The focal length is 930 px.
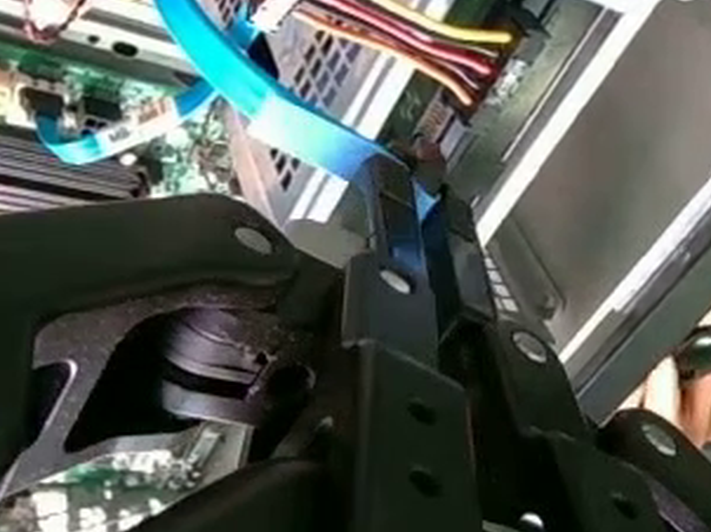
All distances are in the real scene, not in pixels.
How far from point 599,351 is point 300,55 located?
11.2 cm

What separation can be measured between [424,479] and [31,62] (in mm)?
272

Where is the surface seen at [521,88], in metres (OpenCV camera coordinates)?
(0.035, -0.038, 0.199)

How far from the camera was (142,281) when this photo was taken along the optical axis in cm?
9.6

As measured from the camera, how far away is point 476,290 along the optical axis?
0.136m

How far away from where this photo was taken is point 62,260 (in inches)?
3.63

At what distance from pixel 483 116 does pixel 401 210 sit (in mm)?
55

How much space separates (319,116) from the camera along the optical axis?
0.507ft

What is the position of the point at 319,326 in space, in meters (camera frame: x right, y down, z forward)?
(-0.005, 0.008, 0.116)

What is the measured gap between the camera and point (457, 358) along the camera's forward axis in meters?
0.128

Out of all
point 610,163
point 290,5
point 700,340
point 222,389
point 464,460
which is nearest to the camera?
point 464,460

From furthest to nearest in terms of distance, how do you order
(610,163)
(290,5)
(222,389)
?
(610,163) → (290,5) → (222,389)

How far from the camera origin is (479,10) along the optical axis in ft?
0.625

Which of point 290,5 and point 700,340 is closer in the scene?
point 290,5

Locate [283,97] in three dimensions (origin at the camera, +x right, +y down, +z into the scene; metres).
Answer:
(-0.012, -0.027, 0.153)

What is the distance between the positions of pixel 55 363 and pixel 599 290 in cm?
18.5

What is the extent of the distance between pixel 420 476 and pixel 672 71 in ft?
0.677

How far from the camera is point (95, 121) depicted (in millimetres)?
333

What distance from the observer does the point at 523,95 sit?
20.1 cm

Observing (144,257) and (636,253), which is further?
(636,253)

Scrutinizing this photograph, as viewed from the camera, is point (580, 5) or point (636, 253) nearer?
point (580, 5)

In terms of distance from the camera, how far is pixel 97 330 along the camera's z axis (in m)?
0.092
